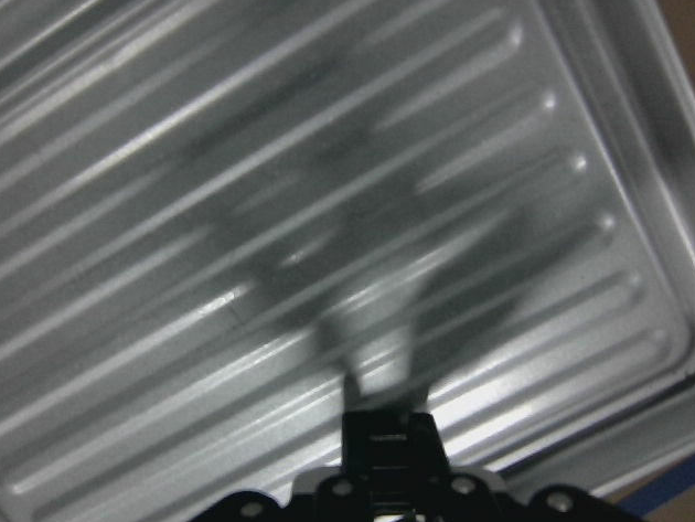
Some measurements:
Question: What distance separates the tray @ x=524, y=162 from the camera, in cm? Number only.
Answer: 14.2

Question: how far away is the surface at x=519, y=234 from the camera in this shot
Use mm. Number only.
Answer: 147

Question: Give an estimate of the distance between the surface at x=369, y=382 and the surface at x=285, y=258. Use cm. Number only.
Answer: 4.6

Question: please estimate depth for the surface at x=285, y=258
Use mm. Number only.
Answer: 150

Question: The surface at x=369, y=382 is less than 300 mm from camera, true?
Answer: yes

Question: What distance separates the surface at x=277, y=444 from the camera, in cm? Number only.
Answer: 16.3

